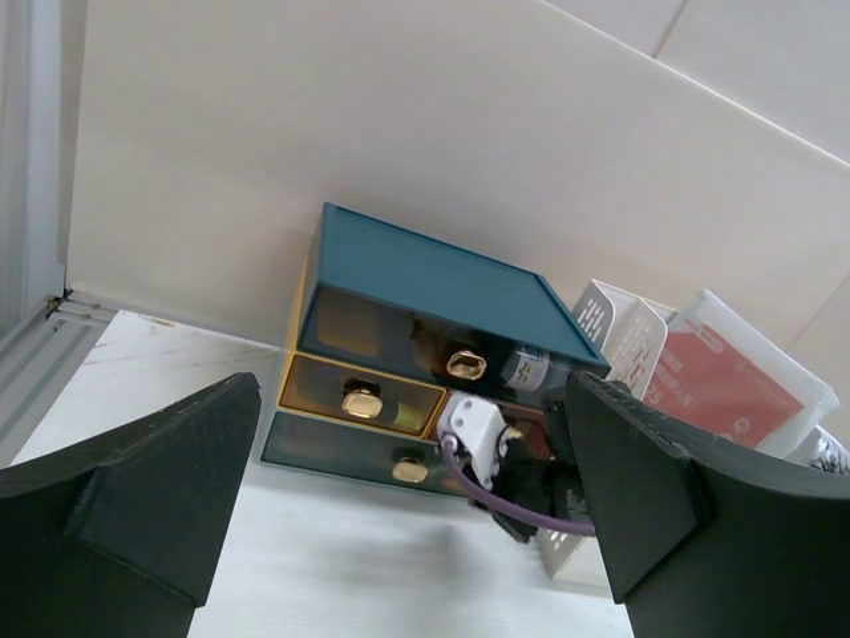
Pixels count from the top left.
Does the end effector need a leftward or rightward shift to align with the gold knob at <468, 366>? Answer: right
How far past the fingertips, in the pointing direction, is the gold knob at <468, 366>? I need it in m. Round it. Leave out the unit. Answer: 0.22
